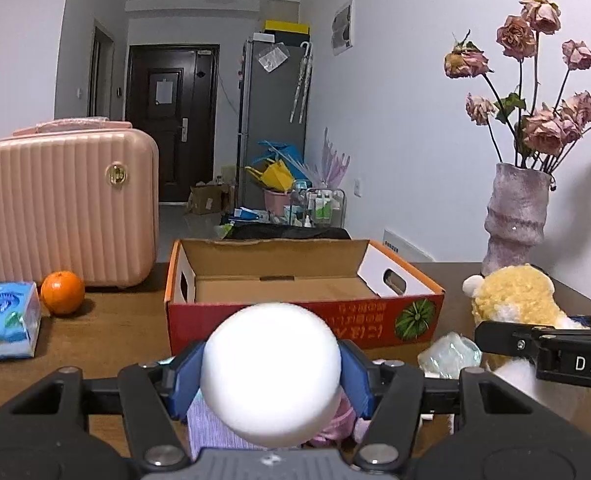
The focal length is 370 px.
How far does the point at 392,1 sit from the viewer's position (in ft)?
4.85

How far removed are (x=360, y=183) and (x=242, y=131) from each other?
1.36 m

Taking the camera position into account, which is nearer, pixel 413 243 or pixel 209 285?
pixel 209 285

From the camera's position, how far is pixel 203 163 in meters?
4.59

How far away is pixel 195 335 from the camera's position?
1.164 feet

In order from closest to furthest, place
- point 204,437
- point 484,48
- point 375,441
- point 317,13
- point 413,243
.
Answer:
1. point 375,441
2. point 204,437
3. point 484,48
4. point 413,243
5. point 317,13

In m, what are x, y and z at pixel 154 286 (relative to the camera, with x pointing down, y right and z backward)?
(0.070, -0.215, -0.531)

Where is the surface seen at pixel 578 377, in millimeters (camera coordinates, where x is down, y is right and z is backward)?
(55, 120, -112)

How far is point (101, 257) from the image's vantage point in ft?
1.54

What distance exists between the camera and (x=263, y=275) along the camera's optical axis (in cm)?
59.3

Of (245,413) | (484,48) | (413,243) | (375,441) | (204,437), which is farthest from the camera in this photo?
(413,243)

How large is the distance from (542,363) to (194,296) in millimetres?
458

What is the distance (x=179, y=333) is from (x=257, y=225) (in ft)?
3.28

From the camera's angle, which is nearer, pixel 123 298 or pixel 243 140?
pixel 123 298

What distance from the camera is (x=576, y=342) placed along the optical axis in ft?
0.38

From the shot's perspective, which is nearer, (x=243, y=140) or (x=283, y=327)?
(x=283, y=327)

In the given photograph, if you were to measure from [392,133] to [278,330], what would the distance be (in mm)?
1626

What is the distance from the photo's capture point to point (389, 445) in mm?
61

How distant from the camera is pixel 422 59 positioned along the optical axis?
4.295 ft

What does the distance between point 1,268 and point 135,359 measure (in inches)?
11.70

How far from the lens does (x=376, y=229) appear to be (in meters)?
1.76

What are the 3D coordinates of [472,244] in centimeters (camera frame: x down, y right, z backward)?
(0.9, 56.8, -108.7)

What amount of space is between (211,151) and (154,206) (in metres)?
4.29
